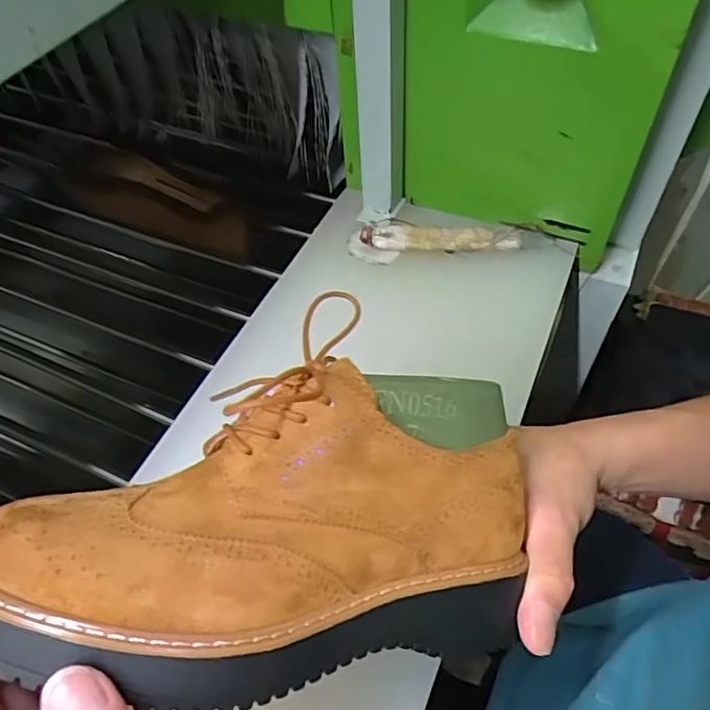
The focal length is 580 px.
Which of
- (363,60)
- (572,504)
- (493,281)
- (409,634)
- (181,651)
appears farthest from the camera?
(493,281)

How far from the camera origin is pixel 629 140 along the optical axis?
492mm

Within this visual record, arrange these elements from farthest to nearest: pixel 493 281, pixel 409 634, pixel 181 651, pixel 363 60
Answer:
pixel 493 281
pixel 363 60
pixel 409 634
pixel 181 651

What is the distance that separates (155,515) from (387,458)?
0.100 metres

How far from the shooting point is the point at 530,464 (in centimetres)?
32.4

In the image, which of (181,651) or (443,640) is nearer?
(181,651)

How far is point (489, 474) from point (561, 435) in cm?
9.2

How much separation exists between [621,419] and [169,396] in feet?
1.886

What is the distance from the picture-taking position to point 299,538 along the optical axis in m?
0.236

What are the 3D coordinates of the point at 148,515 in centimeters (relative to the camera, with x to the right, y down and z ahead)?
(-8.3, 6.4, 23.4)

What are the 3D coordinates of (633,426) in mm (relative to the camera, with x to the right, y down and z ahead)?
(171, 44, 358)

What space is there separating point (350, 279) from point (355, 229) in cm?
4.7

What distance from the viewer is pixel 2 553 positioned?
8.39 inches

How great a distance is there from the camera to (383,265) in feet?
1.749

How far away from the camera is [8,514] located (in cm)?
22.5

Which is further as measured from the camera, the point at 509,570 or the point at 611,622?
the point at 611,622

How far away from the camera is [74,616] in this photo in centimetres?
20.6

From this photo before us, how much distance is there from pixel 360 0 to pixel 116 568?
1.352 ft

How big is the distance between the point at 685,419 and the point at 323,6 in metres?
0.405

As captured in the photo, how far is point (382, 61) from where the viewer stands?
45.9cm

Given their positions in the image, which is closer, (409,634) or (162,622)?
(162,622)

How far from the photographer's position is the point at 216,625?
21.3 centimetres

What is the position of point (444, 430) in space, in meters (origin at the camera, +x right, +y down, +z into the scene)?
(0.042, 0.036, 0.275)
